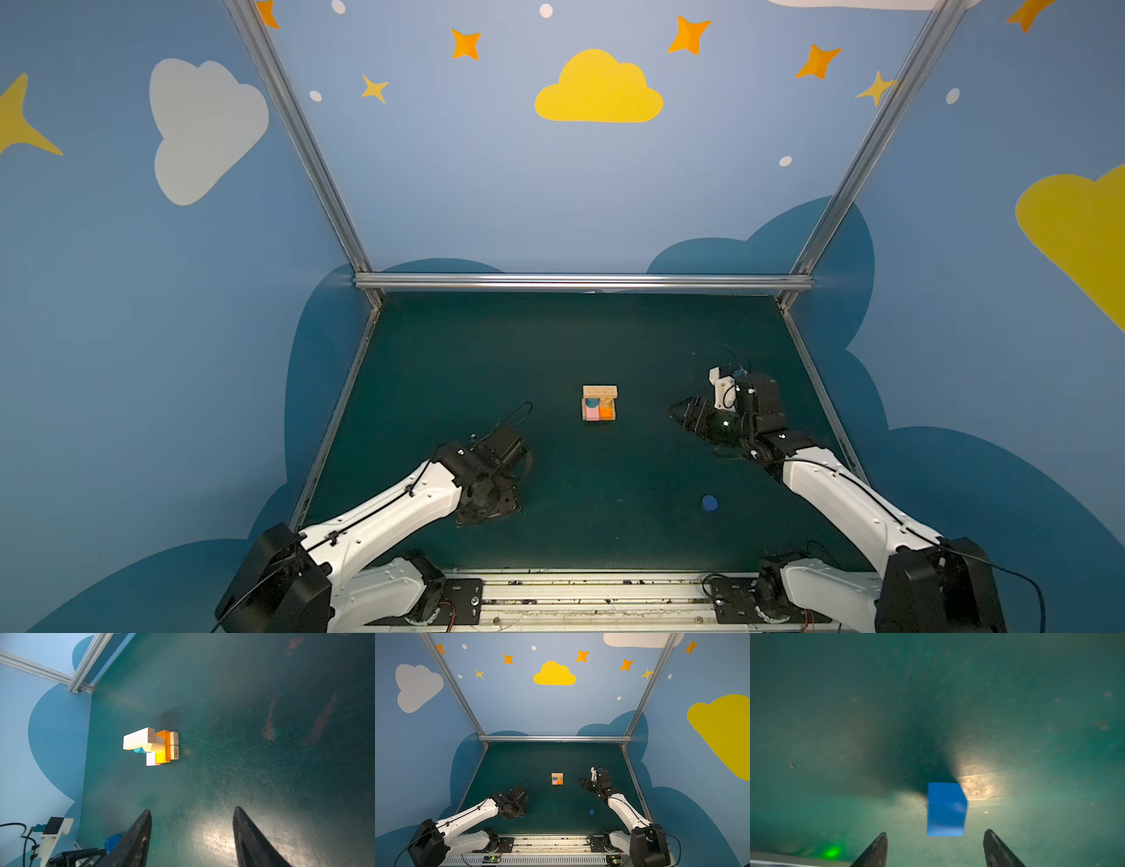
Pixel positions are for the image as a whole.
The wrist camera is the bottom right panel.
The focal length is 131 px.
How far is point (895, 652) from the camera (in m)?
0.09
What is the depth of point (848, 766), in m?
0.11
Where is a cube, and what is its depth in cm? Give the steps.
Pixel: (945, 809)
Edge pixels: (927, 809), (967, 810)
Span in the image = sqrt((967 - 927)^2 + (810 - 809)^2) = 40 px
True span: about 2.9 cm
Depth = focal length * true span / span in the image = 131 * 2.9 / 40 = 9.5 cm
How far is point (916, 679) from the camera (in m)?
0.10
